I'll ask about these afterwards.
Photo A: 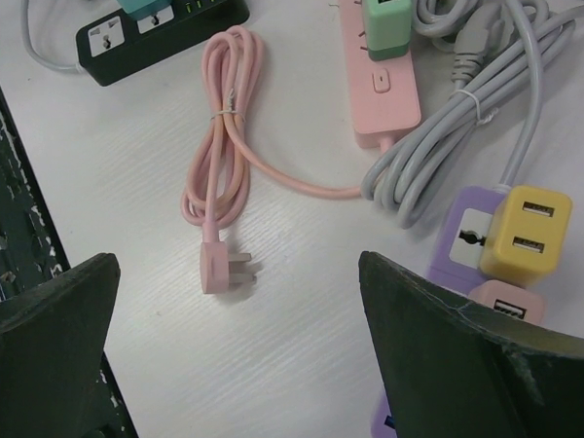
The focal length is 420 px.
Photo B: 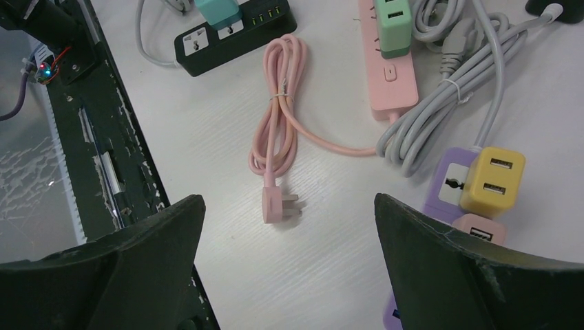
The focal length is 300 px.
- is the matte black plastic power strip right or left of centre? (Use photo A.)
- left
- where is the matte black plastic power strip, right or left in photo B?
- left
